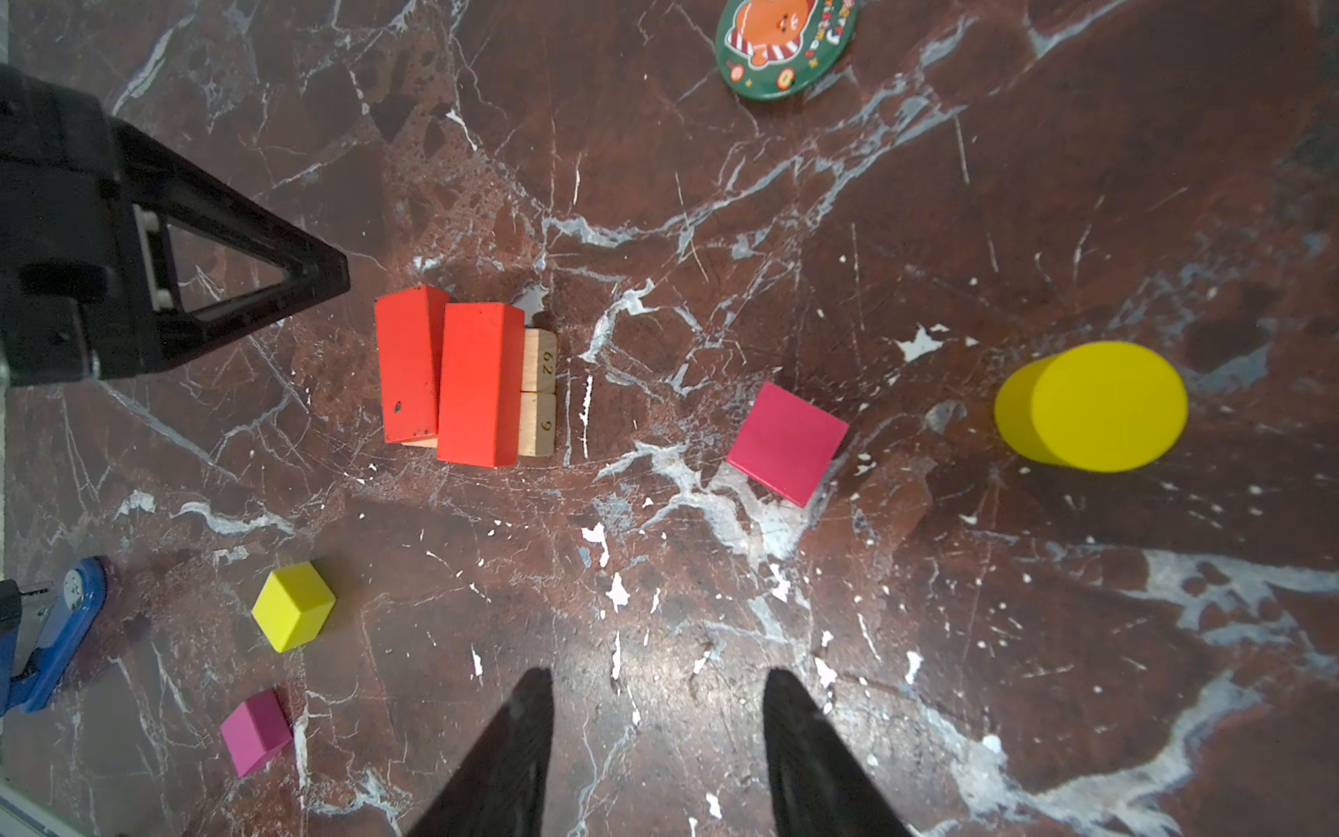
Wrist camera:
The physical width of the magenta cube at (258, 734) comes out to 35 mm.
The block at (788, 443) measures 30 mm across.
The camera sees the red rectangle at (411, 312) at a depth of 201 mm.
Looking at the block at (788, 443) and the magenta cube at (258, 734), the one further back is the magenta cube.
